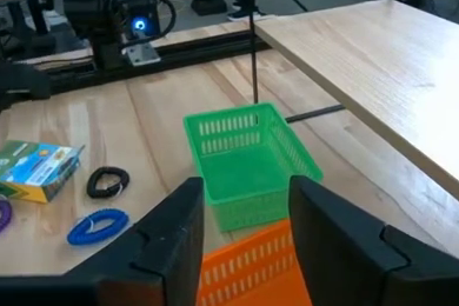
1. The yellow Crayola pack at (x=25, y=174): still ahead of the fingertips after they advance 14 cm in the direction they face? Reply YES or NO.
YES.
2. Could you work out how far sideways the hand has to go to line up with the yellow Crayola pack at (x=25, y=174)? Use centimeters.
Around 23.1 cm left.
